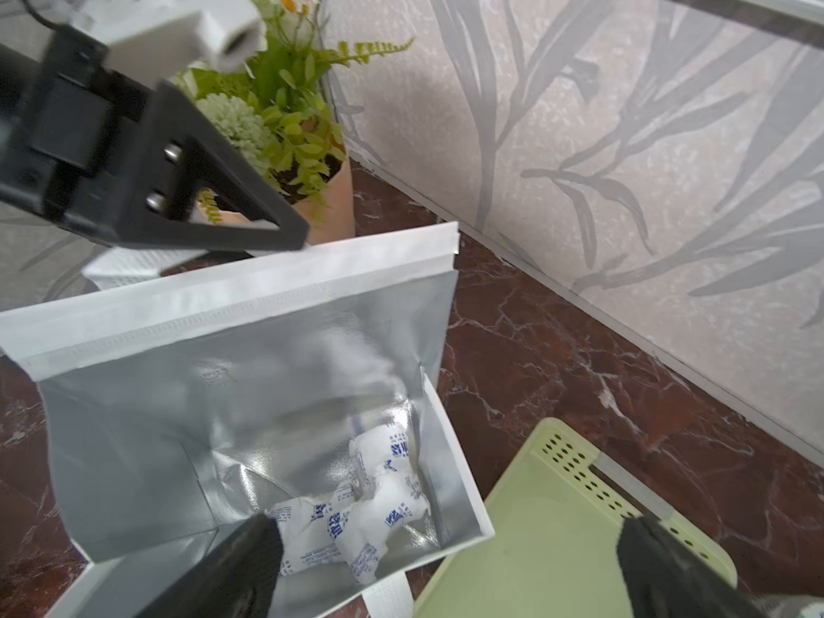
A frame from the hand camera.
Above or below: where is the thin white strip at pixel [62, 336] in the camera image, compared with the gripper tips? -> above
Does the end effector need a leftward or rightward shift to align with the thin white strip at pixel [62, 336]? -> left
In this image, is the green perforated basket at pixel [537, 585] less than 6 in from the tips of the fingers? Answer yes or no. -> no
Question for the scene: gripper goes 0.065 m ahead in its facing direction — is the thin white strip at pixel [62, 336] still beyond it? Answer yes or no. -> yes
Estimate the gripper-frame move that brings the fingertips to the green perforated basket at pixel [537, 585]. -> right 3.6 in, down 12.5 in and forward 6.6 in
